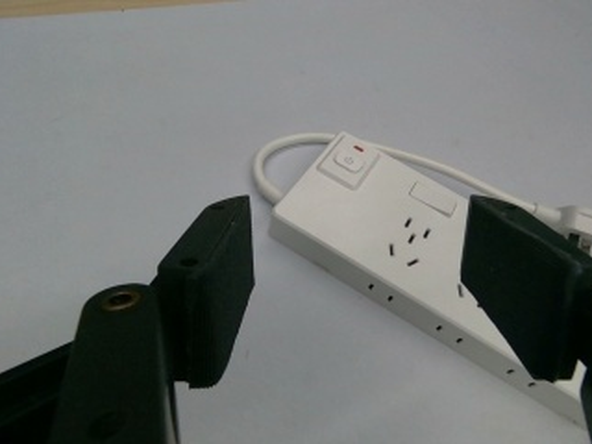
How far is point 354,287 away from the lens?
0.24 metres

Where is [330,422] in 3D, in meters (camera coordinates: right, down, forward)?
(0.017, 0.100, 0.199)

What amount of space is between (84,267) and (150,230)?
0.04 metres

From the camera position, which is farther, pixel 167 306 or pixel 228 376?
pixel 228 376

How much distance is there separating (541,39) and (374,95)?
239mm

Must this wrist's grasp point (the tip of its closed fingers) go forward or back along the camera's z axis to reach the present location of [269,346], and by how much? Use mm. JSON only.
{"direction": "forward", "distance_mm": 103}

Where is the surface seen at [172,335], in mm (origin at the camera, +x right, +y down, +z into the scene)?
(-23, 21, 77)

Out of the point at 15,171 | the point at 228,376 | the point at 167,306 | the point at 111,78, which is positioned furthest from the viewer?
the point at 111,78

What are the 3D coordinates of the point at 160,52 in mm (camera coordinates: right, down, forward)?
(-108, -136, 331)

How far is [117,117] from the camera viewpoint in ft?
0.95

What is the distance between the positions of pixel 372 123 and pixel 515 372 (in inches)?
7.97

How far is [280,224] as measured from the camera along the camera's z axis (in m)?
0.24

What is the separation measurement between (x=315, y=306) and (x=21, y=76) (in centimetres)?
26.3

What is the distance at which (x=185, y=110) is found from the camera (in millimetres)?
301

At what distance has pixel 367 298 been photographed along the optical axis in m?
0.23

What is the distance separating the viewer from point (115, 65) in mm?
317

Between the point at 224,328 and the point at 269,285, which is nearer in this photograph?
the point at 224,328

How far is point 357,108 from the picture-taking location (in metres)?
0.32

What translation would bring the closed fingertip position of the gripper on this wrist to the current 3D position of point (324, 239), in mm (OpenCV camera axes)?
(-3, 2, 114)

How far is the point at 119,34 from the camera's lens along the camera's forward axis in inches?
13.24

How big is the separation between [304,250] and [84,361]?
0.601 ft

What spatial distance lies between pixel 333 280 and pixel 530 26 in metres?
0.40

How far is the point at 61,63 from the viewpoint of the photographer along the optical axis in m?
0.31

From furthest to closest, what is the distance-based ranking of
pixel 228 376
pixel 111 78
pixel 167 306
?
pixel 111 78, pixel 228 376, pixel 167 306

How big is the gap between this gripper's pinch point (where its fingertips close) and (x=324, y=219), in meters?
0.12

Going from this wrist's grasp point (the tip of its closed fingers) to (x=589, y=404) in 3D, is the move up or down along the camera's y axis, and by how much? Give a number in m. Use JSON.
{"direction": "down", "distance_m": 0.025}
